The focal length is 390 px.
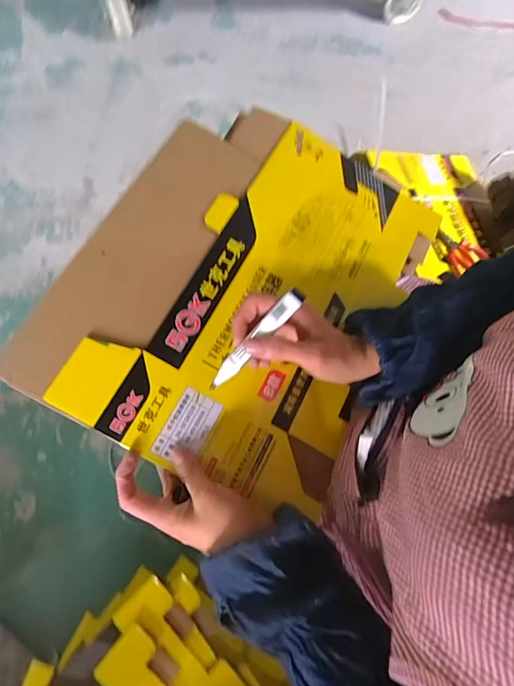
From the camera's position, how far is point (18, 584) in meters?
0.76

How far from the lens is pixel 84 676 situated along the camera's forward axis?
0.49 m

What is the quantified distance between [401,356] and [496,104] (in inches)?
46.24

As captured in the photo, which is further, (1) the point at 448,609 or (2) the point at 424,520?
(2) the point at 424,520

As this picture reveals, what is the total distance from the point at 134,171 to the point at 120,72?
35.2cm

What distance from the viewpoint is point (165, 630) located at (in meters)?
0.52

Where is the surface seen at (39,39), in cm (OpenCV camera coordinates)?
(-67.4, -94.0, 121.0)

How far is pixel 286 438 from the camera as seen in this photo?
0.41 metres

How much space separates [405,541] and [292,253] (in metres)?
0.33

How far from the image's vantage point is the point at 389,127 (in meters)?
1.22

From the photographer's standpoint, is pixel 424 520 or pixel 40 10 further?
pixel 40 10

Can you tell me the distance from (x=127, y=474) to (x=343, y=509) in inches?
8.52

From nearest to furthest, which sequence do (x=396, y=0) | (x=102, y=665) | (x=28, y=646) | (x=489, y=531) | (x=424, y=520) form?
(x=489, y=531)
(x=424, y=520)
(x=102, y=665)
(x=28, y=646)
(x=396, y=0)

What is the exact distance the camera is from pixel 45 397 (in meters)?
0.36

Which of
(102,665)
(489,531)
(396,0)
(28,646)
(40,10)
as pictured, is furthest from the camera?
(40,10)

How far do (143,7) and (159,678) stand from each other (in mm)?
1650

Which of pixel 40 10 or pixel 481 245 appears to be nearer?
pixel 481 245

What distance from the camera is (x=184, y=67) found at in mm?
1148

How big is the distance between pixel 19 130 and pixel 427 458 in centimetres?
130.1

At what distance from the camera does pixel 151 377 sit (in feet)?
1.28

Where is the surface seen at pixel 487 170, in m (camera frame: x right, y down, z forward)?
(0.630, -0.471, 1.067)

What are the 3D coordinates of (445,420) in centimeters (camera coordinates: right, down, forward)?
(14.2, 5.9, 29.4)

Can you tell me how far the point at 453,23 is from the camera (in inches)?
47.45
